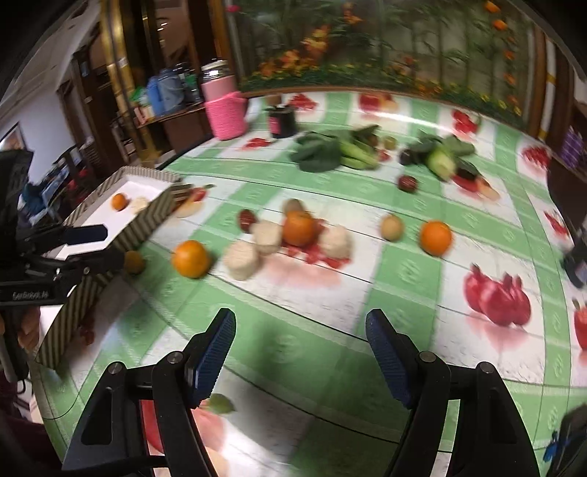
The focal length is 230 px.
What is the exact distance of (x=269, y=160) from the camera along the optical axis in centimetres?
33.3

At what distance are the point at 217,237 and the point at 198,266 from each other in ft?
0.168

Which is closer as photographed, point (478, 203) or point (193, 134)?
point (478, 203)

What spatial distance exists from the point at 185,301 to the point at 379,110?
48.8 cm

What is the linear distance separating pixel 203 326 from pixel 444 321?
187mm

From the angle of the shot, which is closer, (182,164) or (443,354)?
(443,354)

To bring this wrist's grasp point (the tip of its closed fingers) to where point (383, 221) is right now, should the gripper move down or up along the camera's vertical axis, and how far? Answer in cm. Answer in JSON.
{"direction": "up", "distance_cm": 6.4}

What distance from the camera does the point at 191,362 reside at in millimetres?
68

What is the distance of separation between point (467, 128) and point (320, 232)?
1.339 ft

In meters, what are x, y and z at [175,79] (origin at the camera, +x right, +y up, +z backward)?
(-0.832, 1.163, -1.008)

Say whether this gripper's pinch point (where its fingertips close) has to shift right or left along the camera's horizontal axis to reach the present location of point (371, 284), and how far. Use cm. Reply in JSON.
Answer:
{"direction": "right", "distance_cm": 5.5}

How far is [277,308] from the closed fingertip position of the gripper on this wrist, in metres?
0.042

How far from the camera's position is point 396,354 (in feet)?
0.243

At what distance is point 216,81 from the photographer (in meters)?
0.338

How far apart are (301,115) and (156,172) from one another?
1.169ft

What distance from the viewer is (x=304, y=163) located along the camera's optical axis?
0.300 m

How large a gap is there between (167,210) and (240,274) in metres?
0.170

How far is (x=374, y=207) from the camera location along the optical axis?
23.1 centimetres

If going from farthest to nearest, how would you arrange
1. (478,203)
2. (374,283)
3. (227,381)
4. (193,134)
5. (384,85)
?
(193,134)
(384,85)
(478,203)
(374,283)
(227,381)

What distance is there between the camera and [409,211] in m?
0.221

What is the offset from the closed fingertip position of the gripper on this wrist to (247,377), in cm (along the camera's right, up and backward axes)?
(-3.6, -4.7, -0.3)

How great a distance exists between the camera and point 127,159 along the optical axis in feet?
9.903

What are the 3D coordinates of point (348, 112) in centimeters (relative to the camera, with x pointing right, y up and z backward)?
(10.8, 31.1, -42.5)

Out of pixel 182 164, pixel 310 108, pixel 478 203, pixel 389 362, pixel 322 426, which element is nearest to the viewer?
pixel 389 362

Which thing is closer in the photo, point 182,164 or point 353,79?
point 182,164

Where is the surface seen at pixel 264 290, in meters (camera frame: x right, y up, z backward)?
(-0.028, -0.031, -0.178)

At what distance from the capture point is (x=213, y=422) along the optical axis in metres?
0.109
